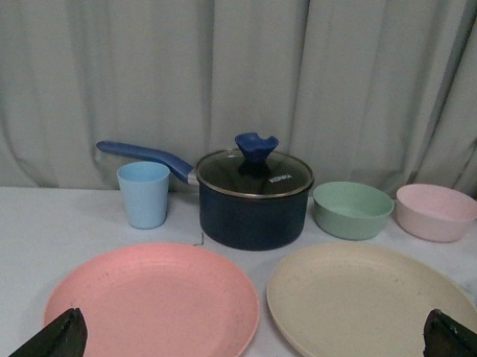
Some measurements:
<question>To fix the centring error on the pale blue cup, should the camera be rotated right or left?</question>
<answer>Left</answer>
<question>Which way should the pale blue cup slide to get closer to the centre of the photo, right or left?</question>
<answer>Right</answer>
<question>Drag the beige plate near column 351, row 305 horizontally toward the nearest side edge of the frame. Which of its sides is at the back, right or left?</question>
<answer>Left</answer>
